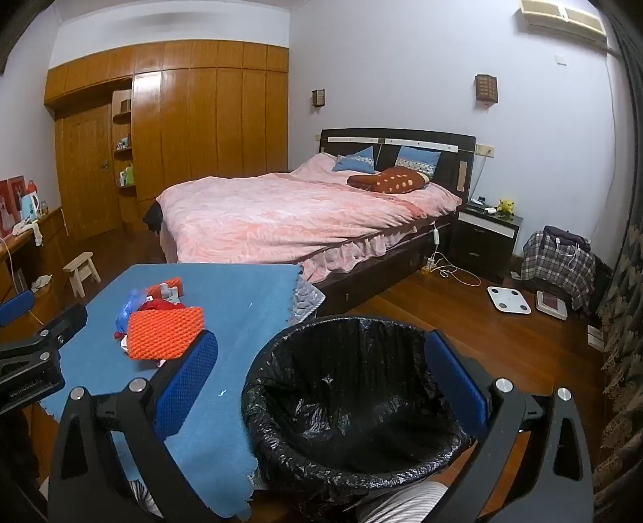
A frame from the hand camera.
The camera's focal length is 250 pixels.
Along the camera's viewing axis, the pink quilt @ x=279, y=216 is 106.2 centimetres out.
The camera is separated from the white bathroom scale @ x=508, y=300 by 131.1 centimetres.
The black plastic bag @ x=353, y=405 is at a depth of 44.4 centimetres.
The spot at x=237, y=61 lies at roughly 252.3 centimetres from the camera.
Looking through the camera, the spot at x=308, y=183 is about 189.9 centimetres away.
